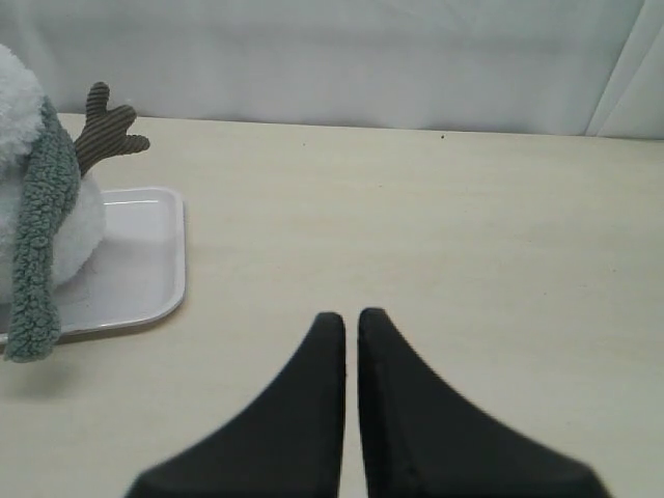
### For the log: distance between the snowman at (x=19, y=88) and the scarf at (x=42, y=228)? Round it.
about 9 cm

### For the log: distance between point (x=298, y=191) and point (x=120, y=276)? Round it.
about 20 cm

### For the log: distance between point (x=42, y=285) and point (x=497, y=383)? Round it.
about 30 cm

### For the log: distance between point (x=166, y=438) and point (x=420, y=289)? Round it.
about 22 cm

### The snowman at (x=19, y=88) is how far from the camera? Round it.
about 32 cm

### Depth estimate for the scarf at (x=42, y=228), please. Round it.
about 32 cm

